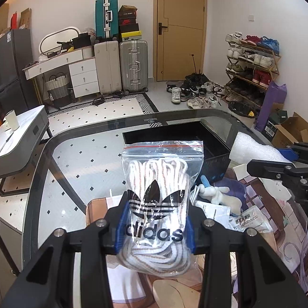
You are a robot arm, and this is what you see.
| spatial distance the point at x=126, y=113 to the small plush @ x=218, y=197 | 131 cm |
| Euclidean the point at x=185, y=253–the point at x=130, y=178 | 7 cm |
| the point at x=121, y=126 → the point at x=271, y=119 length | 138 cm |
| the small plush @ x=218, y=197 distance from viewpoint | 22 cm |
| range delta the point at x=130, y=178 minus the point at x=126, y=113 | -126 cm |
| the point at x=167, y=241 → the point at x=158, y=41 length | 246 cm |
